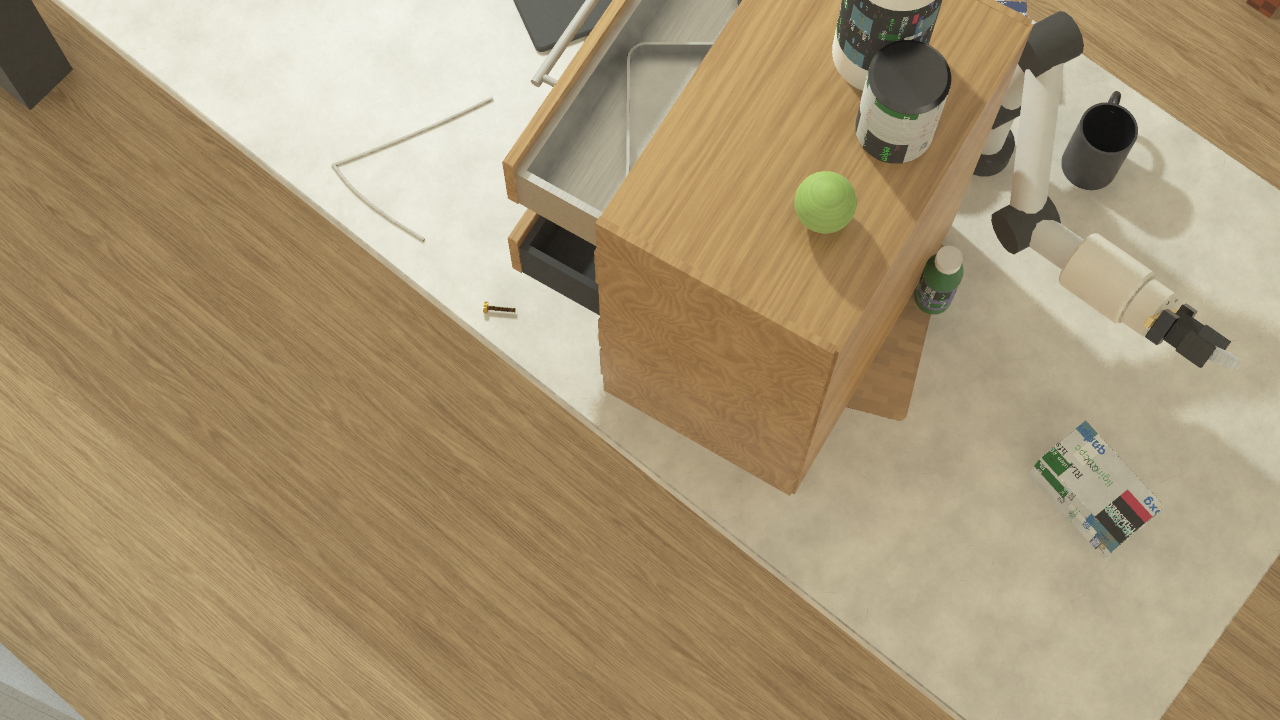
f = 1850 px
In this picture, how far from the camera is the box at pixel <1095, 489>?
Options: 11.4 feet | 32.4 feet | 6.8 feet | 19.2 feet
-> 6.8 feet
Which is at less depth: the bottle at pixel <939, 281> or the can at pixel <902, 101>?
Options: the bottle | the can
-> the can
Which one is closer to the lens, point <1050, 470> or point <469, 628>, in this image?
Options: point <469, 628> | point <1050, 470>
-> point <1050, 470>
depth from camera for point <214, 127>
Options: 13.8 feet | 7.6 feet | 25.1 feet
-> 7.6 feet
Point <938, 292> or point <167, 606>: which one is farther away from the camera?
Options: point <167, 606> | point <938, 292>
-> point <167, 606>
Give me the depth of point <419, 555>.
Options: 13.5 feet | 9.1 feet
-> 9.1 feet
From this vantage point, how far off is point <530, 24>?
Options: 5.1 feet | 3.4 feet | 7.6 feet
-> 7.6 feet
